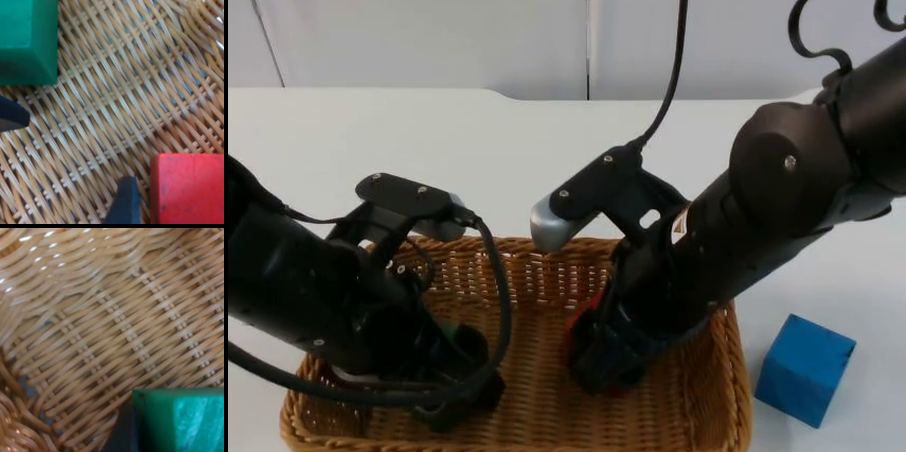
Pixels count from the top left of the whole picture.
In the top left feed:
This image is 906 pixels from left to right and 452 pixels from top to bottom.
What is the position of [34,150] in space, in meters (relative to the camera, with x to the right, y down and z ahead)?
(-0.041, 0.020, 0.149)

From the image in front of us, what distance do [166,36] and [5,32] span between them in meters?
0.087

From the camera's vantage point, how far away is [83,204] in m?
0.145

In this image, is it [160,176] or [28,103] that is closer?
[160,176]

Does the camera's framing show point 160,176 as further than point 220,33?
No

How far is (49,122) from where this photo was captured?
0.153 meters

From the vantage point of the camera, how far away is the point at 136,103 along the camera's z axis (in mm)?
152

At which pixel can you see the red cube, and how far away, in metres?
(206, 188), 0.094 metres

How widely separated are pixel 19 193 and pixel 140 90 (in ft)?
0.274

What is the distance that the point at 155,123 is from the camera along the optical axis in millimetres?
150

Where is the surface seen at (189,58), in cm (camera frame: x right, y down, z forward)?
(4.2, -2.9, 15.6)

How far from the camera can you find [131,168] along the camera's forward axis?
14.8cm

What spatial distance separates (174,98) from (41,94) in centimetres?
7.2

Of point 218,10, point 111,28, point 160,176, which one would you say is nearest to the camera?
point 160,176

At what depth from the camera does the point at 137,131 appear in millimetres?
150

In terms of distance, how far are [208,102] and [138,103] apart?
3.7 cm

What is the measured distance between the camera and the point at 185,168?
96mm

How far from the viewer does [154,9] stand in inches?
6.30
